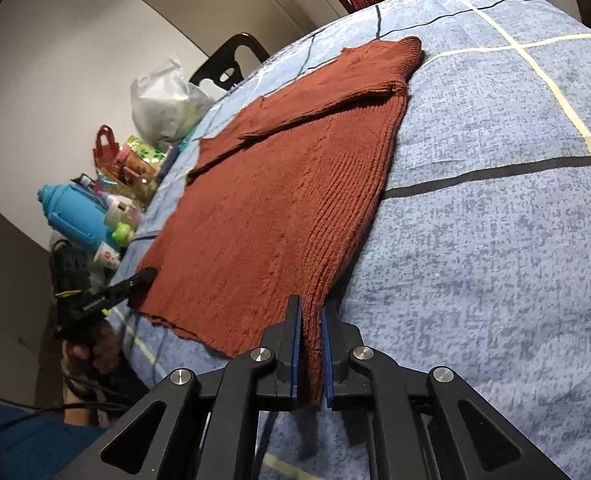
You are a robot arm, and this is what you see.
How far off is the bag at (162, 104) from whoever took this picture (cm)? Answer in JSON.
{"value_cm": 82.3}
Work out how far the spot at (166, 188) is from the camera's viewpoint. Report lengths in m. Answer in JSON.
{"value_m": 0.567}
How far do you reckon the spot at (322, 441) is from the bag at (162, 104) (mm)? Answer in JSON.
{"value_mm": 1104}
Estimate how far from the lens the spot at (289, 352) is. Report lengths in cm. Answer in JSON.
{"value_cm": 8.1}
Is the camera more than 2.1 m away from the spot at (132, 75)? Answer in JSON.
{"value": false}
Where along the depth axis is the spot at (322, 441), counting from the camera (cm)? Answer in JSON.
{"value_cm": 8.9}
